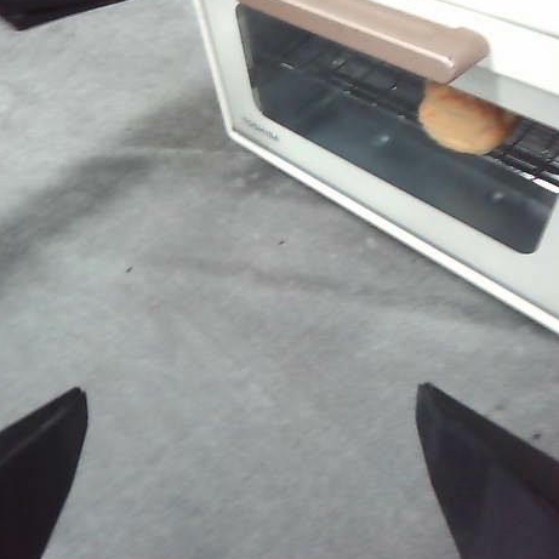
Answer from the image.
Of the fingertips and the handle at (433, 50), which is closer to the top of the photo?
the handle at (433, 50)
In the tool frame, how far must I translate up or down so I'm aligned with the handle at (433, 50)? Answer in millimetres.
up: 76 millimetres
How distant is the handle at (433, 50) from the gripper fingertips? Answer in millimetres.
about 172 millimetres
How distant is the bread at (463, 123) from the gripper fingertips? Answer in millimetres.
about 236 millimetres
